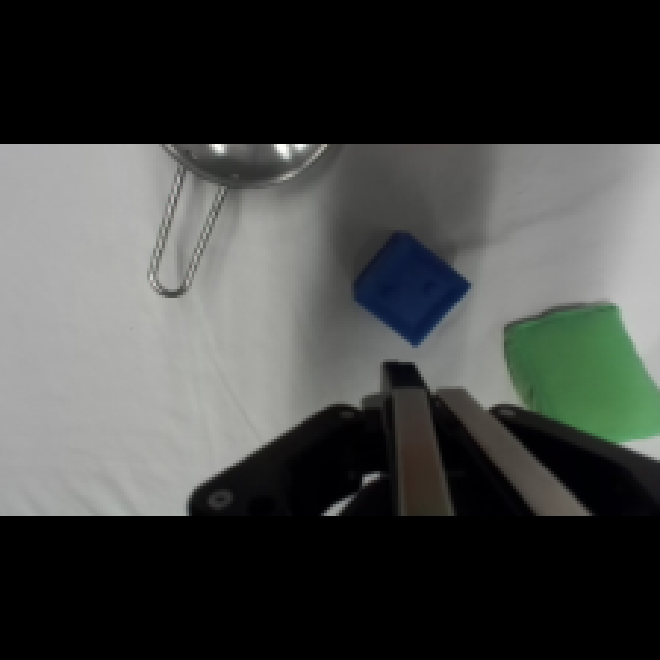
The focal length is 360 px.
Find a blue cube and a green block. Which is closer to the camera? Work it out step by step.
Blue cube: pixel (411, 290), depth ~ 23.2 cm
Green block: pixel (581, 369), depth ~ 26.0 cm
Comparison: 23.2 < 26.0
Closer: blue cube
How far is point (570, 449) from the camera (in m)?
0.09
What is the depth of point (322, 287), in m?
0.28
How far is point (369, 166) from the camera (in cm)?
25.7
